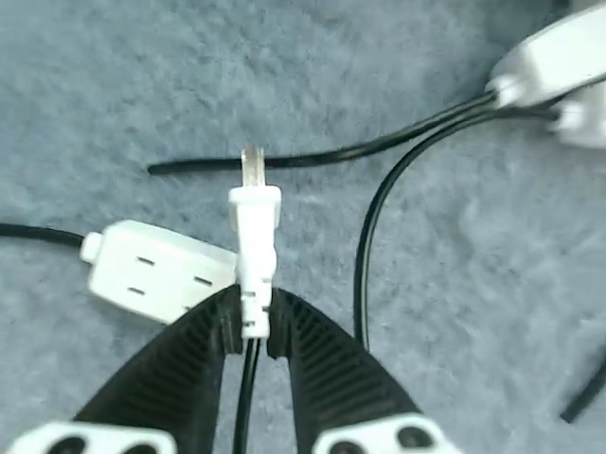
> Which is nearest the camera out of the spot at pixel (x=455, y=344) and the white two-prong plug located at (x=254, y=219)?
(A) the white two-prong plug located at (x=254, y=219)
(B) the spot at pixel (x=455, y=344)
(A) the white two-prong plug located at (x=254, y=219)
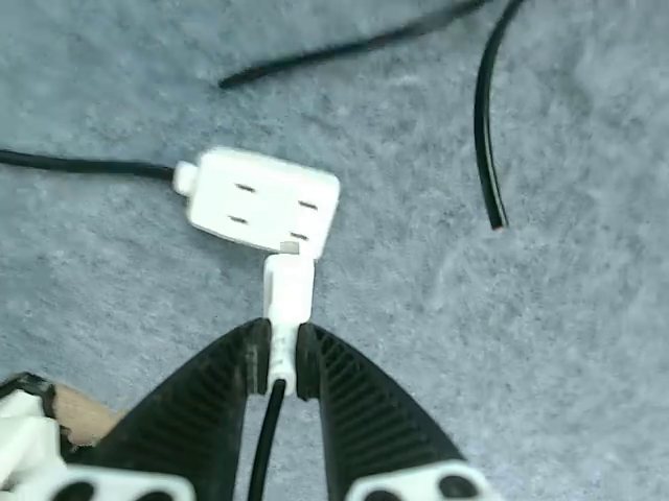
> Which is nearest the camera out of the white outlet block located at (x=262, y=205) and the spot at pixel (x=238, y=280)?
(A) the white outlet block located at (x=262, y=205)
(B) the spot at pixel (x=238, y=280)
(A) the white outlet block located at (x=262, y=205)
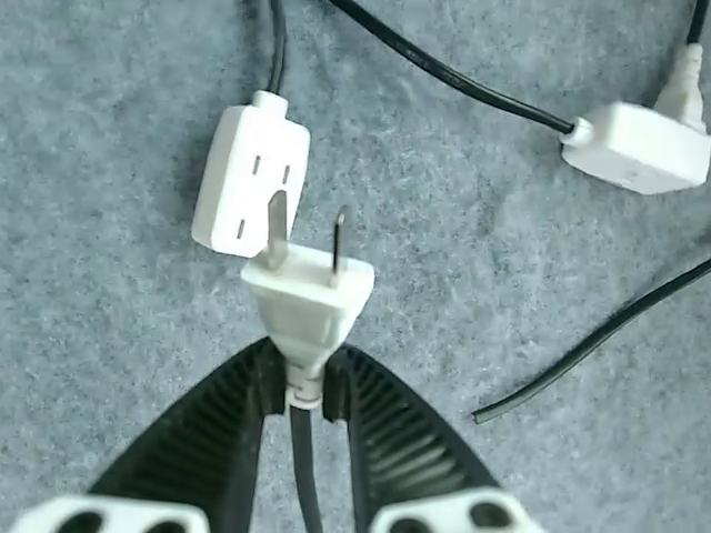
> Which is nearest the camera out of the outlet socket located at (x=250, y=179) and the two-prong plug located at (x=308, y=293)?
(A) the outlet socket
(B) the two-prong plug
(B) the two-prong plug
